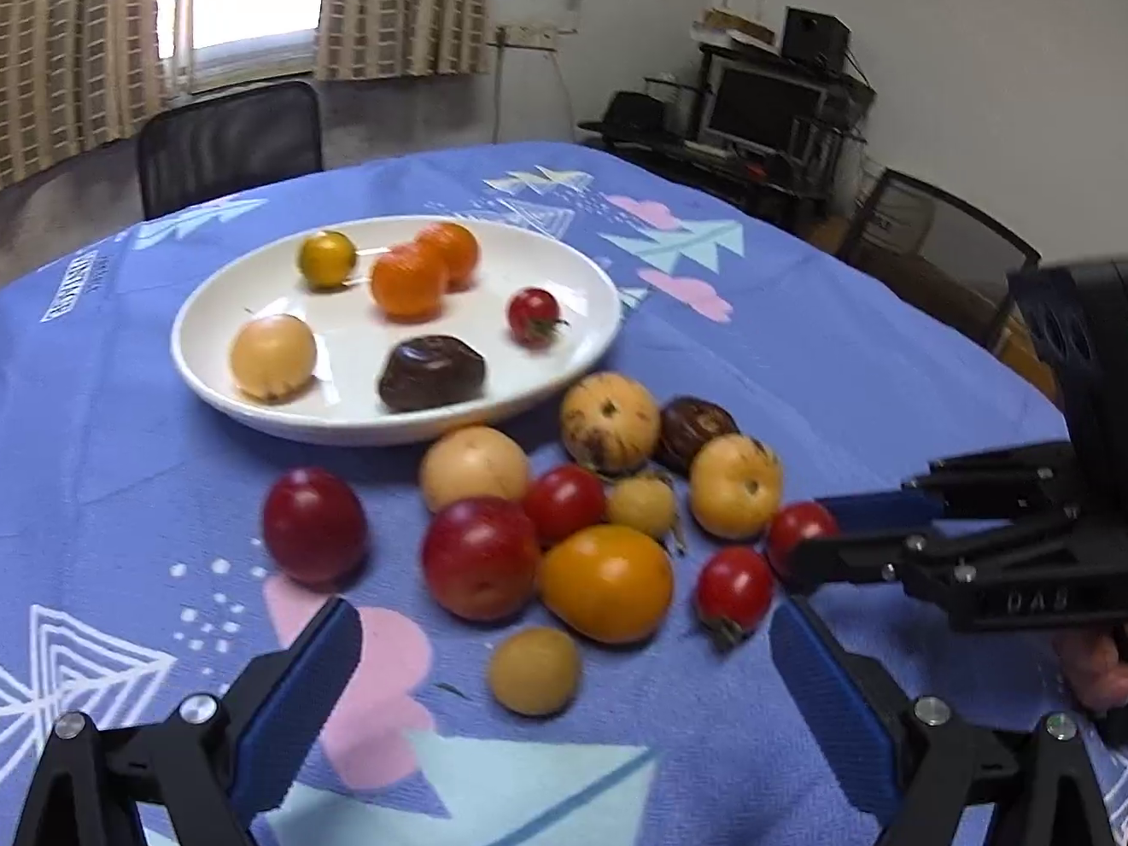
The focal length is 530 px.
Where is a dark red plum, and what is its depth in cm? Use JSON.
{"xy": [312, 525], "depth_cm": 15.5}
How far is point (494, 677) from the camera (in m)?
0.138
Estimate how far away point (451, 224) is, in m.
0.313
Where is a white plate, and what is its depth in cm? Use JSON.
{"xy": [556, 260], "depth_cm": 33.8}
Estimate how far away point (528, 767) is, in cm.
12.9
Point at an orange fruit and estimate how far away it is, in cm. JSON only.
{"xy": [606, 584], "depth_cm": 15.1}
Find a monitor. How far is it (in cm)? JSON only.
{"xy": [778, 111], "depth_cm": 135.9}
